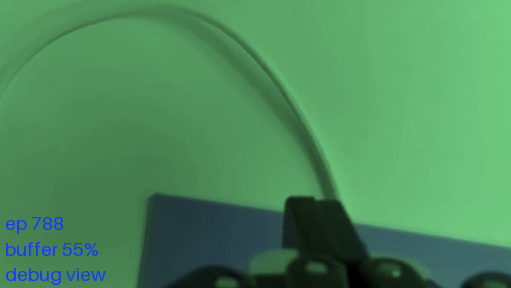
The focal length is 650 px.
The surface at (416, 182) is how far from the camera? Approximately 14.2 inches.
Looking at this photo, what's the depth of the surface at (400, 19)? The surface at (400, 19) sits about 14.2 inches away.
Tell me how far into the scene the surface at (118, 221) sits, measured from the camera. The depth is 14.2 inches.
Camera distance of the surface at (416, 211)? 14.2 inches or so.
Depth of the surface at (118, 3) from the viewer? Close to 14.1 inches.
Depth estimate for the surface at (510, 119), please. I'd say 14.2 inches.
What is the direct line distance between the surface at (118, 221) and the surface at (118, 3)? Roughly 4.8 inches in a straight line.
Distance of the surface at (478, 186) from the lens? Its depth is about 14.2 inches.
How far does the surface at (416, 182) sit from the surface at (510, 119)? I'd say 2.3 inches.
